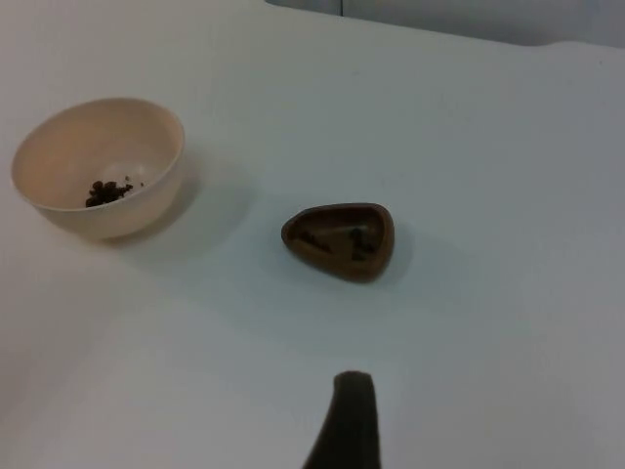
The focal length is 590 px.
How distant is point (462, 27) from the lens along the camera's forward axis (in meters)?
0.738

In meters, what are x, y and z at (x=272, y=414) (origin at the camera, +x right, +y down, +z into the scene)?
(-0.027, 0.114, 0.416)

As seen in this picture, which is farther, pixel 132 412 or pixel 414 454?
pixel 132 412

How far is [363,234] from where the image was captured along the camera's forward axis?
1.679 ft

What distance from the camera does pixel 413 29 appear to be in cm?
73.3

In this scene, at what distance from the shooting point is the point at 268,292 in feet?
1.592

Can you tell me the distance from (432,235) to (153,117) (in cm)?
27.4

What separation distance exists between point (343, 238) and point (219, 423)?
0.187m

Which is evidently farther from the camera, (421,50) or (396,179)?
(421,50)

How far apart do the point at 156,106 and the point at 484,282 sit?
1.064 ft

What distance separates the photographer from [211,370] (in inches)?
17.39

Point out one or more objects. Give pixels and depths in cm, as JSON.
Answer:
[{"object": "cup", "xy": [337, 267], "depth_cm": 48.0}, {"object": "bowl", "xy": [99, 137], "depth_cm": 56.5}]

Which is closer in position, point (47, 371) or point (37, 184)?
point (47, 371)

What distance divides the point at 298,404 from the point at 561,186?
1.030ft

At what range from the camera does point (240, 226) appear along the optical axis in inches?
21.11

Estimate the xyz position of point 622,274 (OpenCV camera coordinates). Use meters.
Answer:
(0.246, 0.018, 0.476)

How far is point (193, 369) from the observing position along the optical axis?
44.3 centimetres

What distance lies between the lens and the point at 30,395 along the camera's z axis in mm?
438
